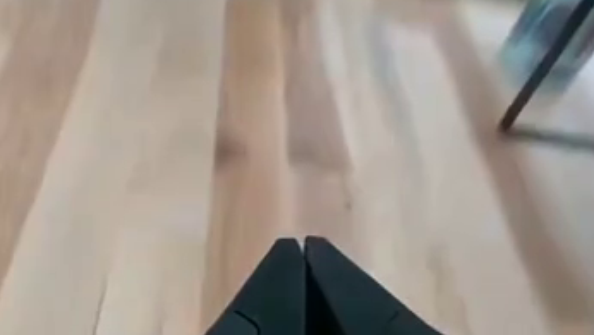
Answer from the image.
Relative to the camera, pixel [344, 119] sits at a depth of 37.3 centimeters.
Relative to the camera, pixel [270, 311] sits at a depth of 7.3 centimeters.
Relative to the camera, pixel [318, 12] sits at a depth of 46.5 centimeters.
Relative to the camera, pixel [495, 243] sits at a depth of 32.7 centimeters.
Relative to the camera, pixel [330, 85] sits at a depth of 39.8 centimeters.
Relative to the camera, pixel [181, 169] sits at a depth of 30.7 centimeters.
